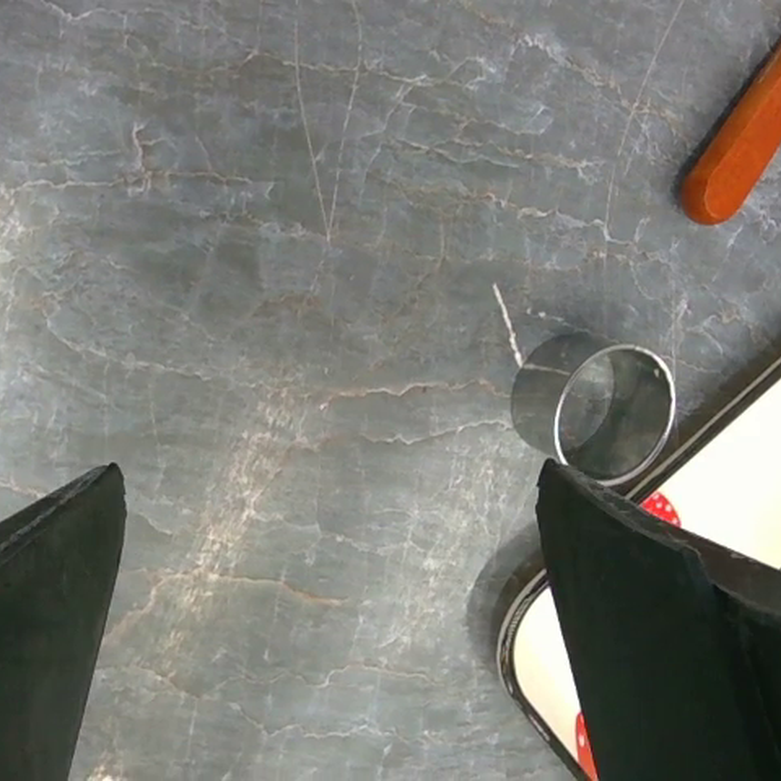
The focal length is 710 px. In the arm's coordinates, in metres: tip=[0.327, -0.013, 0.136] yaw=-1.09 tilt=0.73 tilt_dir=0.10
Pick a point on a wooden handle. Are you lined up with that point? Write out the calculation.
Wooden handle: pixel (719, 179)
Spot straight below the gripper: (228, 376)
Gap right in the picture ≈ 0.203 m
Gap up in the picture ≈ 0.076 m
Picture right, in the arm's axes = (cos(yaw), sin(yaw)) = (cos(-1.09), sin(-1.09)) = (0.462, -0.887)
Picture up, in the arm's axes = (-sin(yaw), cos(yaw)) = (0.887, 0.462)
Move = gap right × picture right + gap up × picture up = 0.203 × (0.462, -0.887) + 0.076 × (0.887, 0.462) = (0.161, -0.145) m
Target = tip + move = (0.327, -0.013) + (0.161, -0.145) = (0.488, -0.158) m
Distance to move = √(0.161² + (-0.145)²) = 0.217 m
Lined up (within 0.02 m)? 0.217 ≥ 0.02, so no
